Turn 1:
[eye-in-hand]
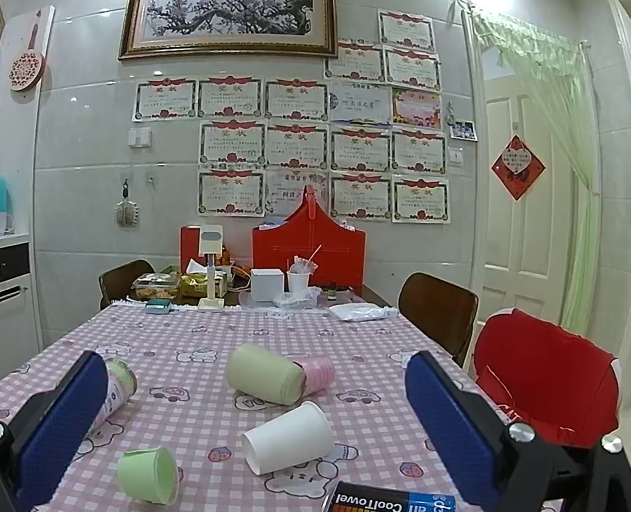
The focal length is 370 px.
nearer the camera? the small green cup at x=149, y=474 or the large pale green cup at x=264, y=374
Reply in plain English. The small green cup, by the look of it.
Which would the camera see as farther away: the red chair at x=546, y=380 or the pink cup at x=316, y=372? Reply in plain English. The red chair, I'd say.
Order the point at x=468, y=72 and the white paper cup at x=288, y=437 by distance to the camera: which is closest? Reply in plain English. That would be the white paper cup at x=288, y=437.
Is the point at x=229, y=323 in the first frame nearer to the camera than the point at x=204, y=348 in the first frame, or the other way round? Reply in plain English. The point at x=204, y=348 in the first frame is closer to the camera.
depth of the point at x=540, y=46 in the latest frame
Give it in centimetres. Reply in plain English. The point at x=540, y=46 in the latest frame sits about 155.5 cm away.
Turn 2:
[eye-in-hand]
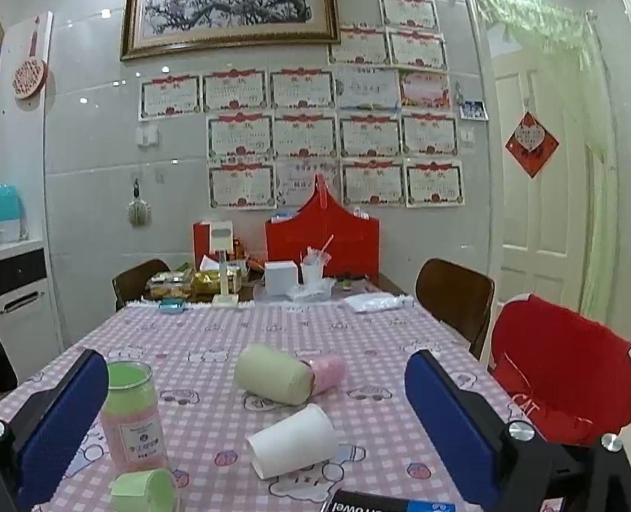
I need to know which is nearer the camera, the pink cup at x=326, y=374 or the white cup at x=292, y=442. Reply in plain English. The white cup, by the look of it.
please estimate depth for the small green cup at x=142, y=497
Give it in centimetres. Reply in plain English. 25.4 cm, roughly.
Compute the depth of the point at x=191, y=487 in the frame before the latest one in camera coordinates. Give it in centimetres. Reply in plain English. I'd say 32.8 cm.
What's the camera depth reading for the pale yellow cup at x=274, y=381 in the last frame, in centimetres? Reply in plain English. I'd say 51.2 cm.
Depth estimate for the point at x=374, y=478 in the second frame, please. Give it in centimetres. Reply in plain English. Depth: 36.7 cm.
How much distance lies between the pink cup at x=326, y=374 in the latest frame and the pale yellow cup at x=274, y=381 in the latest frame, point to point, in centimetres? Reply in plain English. Straight line: 8.3 cm.
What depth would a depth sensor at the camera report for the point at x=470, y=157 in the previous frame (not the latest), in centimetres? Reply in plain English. Close to 160.4 cm.
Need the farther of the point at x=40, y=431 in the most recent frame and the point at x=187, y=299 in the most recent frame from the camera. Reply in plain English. Farther: the point at x=187, y=299 in the most recent frame
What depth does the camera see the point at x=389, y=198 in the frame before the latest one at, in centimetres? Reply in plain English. About 157.5 cm.
